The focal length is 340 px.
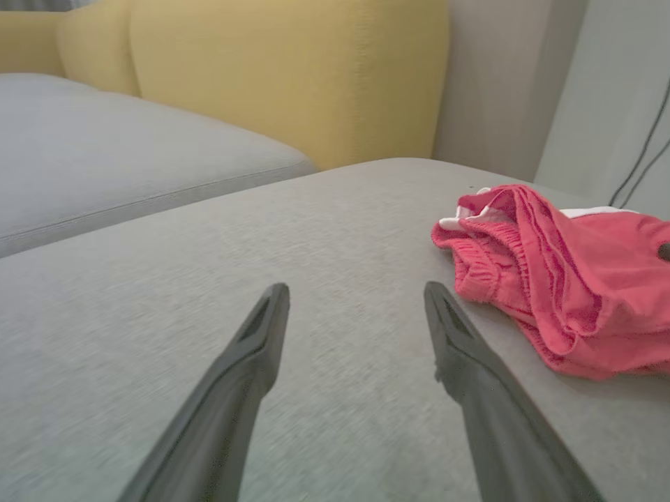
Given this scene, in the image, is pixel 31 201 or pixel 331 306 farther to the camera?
pixel 31 201

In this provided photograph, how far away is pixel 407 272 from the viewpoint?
0.230 meters

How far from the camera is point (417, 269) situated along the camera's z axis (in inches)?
9.29

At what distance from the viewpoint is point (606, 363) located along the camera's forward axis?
148 millimetres

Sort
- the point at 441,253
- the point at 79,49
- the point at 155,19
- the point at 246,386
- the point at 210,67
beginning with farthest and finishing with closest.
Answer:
the point at 79,49 → the point at 155,19 → the point at 210,67 → the point at 441,253 → the point at 246,386

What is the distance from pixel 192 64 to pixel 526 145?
91.3 centimetres

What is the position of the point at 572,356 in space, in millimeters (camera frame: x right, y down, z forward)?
(113, 50, 152)

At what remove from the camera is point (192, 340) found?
16.7 cm

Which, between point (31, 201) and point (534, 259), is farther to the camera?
point (31, 201)

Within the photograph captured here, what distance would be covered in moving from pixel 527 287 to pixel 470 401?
0.430ft

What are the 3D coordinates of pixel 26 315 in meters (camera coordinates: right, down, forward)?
(-0.162, 0.034, 0.181)

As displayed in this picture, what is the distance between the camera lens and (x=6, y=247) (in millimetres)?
379

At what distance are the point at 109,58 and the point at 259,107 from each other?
3.699ft

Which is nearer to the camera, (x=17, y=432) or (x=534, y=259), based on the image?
(x=17, y=432)

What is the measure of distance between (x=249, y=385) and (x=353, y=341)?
0.105 m

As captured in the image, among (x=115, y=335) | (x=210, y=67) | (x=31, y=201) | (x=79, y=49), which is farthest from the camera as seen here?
(x=79, y=49)

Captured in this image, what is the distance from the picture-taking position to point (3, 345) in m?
0.162

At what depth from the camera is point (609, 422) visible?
0.145m

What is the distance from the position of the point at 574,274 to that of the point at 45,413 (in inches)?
9.44

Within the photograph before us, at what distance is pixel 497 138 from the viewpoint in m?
0.762

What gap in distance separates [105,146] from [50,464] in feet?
1.807

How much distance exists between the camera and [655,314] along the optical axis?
0.465 feet

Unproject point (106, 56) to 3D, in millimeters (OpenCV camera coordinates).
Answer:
(-973, -830, 1504)
